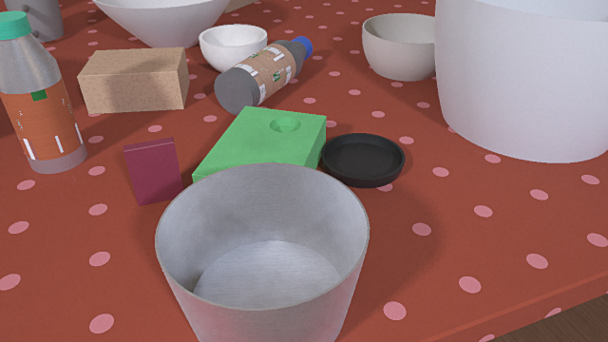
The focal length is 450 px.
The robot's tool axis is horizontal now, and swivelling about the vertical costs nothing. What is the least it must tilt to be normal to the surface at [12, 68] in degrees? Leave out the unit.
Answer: 24
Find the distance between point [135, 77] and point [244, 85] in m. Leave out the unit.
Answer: 0.12
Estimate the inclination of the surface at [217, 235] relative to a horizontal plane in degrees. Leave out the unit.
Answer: 82
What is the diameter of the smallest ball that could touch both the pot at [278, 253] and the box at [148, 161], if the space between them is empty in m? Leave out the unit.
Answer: 0.08
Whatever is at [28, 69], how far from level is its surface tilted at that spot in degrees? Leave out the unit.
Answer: 66
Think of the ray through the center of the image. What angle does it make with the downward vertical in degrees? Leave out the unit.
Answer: 54
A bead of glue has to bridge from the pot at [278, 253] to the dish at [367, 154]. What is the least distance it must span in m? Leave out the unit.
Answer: 0.08
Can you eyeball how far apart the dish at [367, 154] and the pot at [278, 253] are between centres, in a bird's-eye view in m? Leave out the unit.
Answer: 0.18
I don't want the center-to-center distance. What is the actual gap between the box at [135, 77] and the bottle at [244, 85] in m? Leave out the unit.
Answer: 0.04
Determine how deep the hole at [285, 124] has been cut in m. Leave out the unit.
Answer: 0.01
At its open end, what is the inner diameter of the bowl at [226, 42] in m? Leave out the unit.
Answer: 0.08
